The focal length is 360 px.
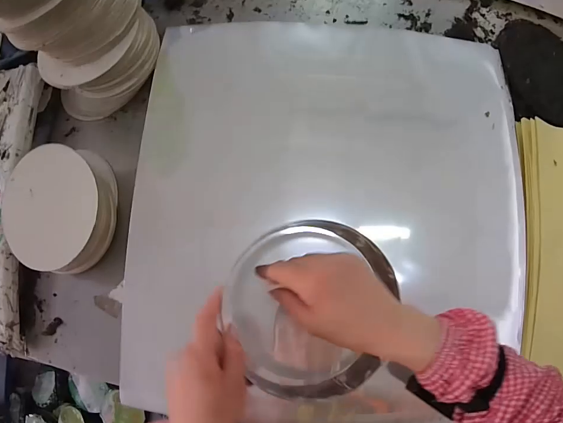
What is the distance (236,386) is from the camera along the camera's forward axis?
0.913 ft

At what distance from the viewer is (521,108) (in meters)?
0.44

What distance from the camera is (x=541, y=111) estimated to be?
44.3 centimetres

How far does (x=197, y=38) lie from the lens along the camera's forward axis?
1.666 feet

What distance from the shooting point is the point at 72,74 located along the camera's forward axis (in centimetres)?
37.3

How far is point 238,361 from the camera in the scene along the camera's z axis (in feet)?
0.97

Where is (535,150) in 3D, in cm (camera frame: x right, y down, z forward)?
(36.2, -8.3, 41.7)

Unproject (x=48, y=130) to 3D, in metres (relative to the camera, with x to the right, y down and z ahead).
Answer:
(-0.364, -0.127, 0.476)

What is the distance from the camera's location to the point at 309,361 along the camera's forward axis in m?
0.46

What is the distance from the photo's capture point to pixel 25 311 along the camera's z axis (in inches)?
16.80

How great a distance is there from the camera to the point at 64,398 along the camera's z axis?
979 millimetres

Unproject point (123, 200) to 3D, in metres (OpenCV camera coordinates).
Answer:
(-0.204, -0.014, 0.440)

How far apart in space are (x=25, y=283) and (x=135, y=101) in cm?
31.9
